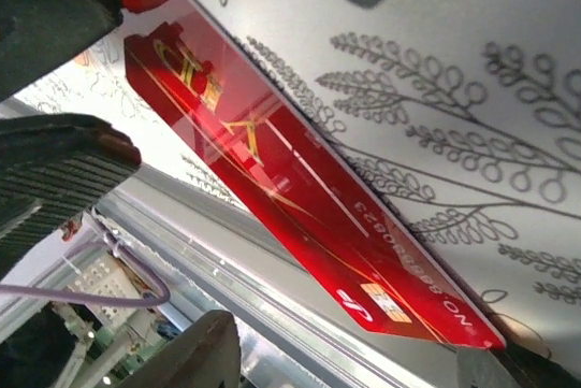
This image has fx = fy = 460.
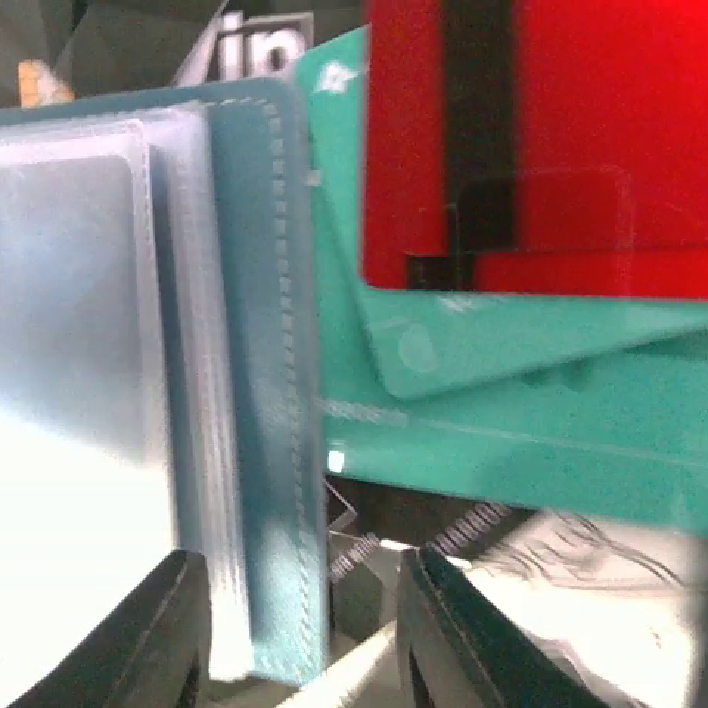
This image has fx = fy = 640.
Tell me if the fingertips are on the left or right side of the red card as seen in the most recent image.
Left.
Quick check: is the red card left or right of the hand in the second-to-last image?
Left.
